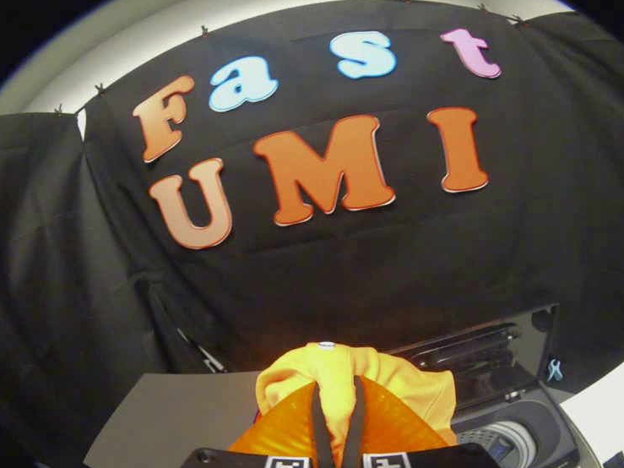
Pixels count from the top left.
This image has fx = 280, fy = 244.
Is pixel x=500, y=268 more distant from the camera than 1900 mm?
No
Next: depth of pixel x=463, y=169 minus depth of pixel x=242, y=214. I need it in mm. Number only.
-139
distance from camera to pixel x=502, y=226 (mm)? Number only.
782
